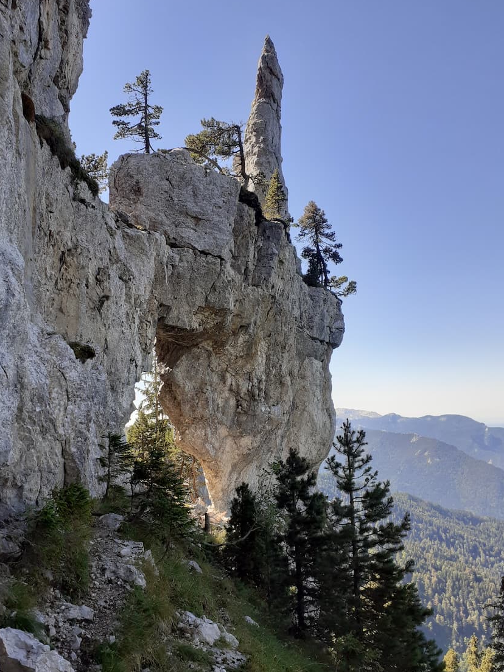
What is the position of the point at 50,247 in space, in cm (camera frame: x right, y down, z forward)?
(-693, -304, 1404)

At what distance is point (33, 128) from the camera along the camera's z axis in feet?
39.9

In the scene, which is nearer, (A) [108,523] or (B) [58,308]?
(A) [108,523]

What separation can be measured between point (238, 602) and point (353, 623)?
250 inches

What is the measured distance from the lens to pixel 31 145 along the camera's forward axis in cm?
1153

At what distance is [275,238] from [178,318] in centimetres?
1165

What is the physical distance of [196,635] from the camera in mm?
9027

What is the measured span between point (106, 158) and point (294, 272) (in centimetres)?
1785

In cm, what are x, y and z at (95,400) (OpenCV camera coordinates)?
(-515, 214, 1330)

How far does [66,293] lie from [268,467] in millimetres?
25912

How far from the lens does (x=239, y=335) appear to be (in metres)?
31.7

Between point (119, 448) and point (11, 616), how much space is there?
5.92 metres

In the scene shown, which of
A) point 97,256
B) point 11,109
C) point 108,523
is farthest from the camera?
point 97,256

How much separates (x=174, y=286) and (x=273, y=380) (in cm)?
1358

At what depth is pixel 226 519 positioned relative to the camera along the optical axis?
3041 cm

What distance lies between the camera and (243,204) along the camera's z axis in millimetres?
30926

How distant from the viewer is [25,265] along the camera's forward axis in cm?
1056

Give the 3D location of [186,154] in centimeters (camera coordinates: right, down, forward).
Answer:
(-444, -1229, 2786)

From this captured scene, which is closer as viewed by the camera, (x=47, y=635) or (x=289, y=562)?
(x=47, y=635)

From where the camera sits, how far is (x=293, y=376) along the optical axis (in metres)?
38.2

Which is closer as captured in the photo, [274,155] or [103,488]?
[103,488]

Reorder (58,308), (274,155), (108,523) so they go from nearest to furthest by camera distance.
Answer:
(108,523) < (58,308) < (274,155)

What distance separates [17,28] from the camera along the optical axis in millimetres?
11642
